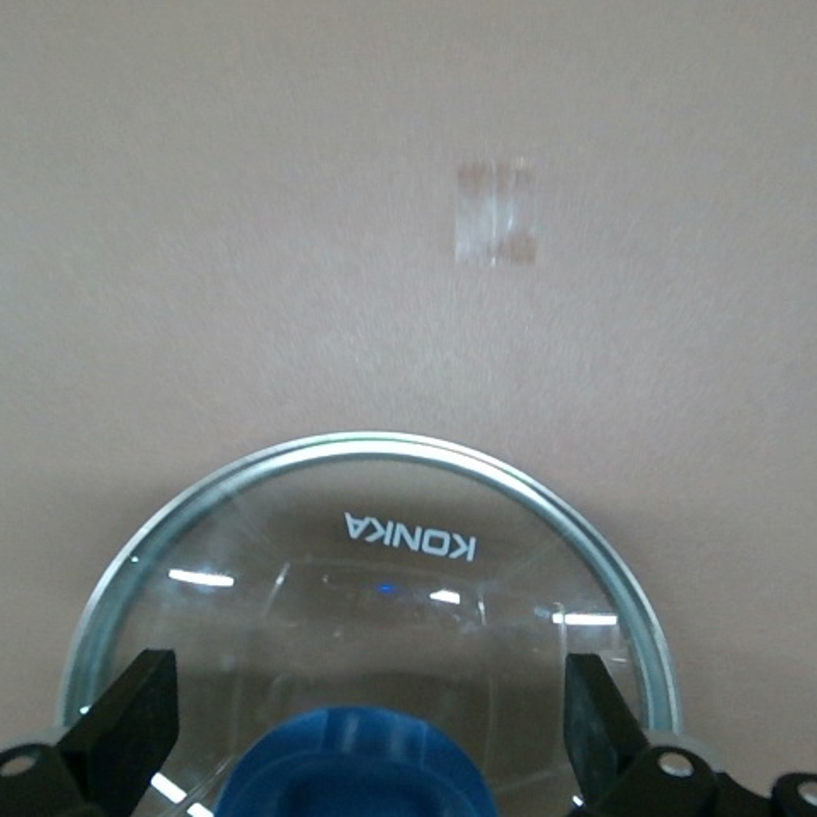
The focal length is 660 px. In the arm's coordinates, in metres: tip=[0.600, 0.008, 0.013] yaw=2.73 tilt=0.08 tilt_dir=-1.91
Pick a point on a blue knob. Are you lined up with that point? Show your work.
Blue knob: pixel (359, 777)
Spot straight below the gripper: (374, 665)
Error right in the image ≈ -0.001 m
Error up in the image ≈ -0.010 m
Image right, in the arm's axes = (cos(yaw), sin(yaw)) = (cos(2.73), sin(2.73)) = (-0.916, 0.400)
Image up, in the arm's axes = (-sin(yaw), cos(yaw)) = (-0.400, -0.916)
Move = error right × image right + error up × image up = -0.001 × (-0.916, 0.400) + (-0.010) × (-0.400, -0.916) = (0.005, 0.009) m
Goal = tip + move = (0.600, 0.008) + (0.005, 0.009) = (0.605, 0.017) m
Distance to move = √(0.005² + 0.009²) = 0.010 m
Lined up (within 0.02 m)? 0.010 < 0.02, so yes
